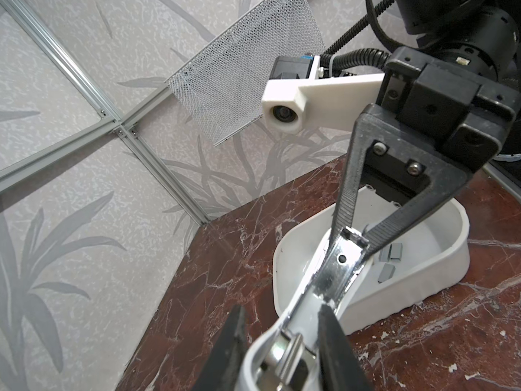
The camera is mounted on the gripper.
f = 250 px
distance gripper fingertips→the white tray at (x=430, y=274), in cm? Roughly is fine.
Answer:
~23 cm
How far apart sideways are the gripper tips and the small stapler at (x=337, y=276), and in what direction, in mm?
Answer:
27 mm right
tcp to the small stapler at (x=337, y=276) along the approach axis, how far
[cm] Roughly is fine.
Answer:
~3 cm
